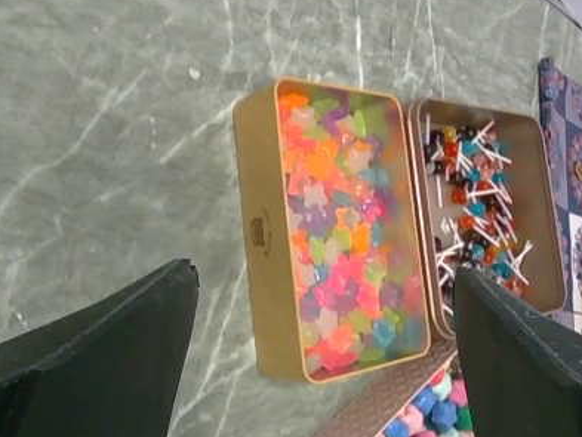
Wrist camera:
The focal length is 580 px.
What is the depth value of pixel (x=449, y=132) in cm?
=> 51.4 cm
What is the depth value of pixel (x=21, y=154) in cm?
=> 31.6 cm
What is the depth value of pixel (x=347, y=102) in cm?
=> 42.4 cm
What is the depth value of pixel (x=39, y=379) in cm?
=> 8.0 cm
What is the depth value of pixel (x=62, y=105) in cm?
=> 33.2 cm
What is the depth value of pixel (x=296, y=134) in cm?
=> 40.1 cm
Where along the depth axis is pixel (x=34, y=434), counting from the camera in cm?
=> 7.9 cm
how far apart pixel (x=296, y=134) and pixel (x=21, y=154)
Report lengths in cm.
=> 17.0 cm
